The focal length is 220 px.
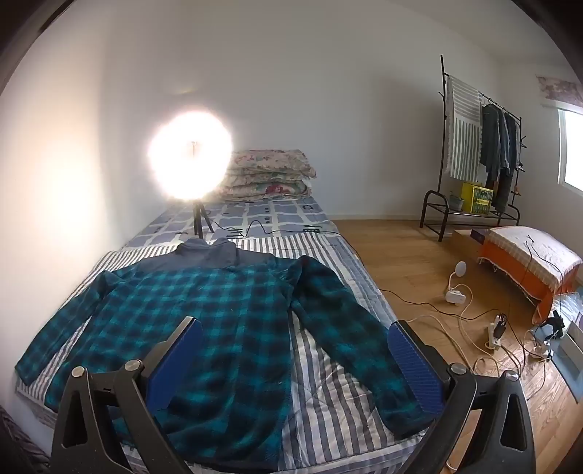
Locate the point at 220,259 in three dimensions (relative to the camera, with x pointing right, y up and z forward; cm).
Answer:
(-23.0, -2.2, 69.8)

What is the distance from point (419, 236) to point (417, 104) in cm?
123.6

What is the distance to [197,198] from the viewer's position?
836 mm

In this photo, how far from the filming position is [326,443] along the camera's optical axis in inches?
9.08

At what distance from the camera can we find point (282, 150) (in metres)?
1.682

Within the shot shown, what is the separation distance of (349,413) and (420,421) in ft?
0.376

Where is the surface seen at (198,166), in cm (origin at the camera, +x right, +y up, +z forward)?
(-36.4, 33.6, 77.6)

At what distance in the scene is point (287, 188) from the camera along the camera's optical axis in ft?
4.668

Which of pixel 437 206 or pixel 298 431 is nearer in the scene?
pixel 298 431

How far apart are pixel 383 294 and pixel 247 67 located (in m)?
1.907

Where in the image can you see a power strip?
(495,332)

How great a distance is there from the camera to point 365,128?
1629 mm

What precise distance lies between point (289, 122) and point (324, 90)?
408mm

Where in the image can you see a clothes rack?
(480, 145)

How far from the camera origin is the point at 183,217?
3.957ft

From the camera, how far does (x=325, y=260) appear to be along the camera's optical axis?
729mm

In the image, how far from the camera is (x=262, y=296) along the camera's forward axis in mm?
521

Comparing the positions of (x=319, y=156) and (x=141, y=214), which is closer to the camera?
(x=141, y=214)

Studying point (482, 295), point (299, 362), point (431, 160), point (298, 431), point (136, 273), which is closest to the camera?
point (298, 431)
